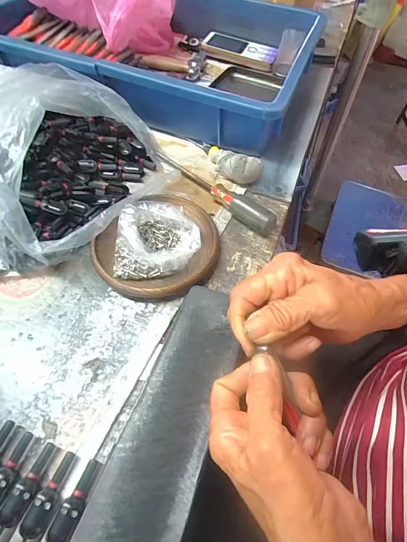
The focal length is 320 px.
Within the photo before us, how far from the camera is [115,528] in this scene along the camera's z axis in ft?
0.664

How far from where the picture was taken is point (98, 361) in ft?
0.881

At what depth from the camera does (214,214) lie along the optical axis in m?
0.349

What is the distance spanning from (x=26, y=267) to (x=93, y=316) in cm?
7.8

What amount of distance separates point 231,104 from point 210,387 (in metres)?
0.277

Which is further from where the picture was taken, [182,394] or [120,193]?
[120,193]

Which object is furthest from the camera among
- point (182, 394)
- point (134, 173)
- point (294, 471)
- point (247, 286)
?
point (134, 173)

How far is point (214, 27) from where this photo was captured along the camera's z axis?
52.2cm

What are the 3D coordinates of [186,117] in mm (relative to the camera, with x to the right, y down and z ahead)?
(-19, -187, 391)

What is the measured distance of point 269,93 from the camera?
47.3cm

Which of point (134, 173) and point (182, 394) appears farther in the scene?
point (134, 173)

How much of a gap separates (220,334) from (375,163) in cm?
143.0

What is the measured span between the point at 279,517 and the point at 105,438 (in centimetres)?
13.7

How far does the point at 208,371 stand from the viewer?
25.0 cm

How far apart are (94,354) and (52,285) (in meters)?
0.082

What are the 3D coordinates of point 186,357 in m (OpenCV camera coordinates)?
(-0.012, 0.067, 0.256)

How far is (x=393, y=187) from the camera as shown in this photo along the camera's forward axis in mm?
1300

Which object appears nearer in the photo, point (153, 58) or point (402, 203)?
point (153, 58)

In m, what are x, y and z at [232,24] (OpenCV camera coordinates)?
(0.048, -0.403, 0.508)

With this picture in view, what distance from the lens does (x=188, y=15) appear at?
0.519 meters

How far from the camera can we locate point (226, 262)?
0.319 meters

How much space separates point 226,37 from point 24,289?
1.651 ft

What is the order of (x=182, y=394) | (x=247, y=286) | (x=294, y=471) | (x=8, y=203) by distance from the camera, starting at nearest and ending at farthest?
(x=294, y=471)
(x=247, y=286)
(x=182, y=394)
(x=8, y=203)
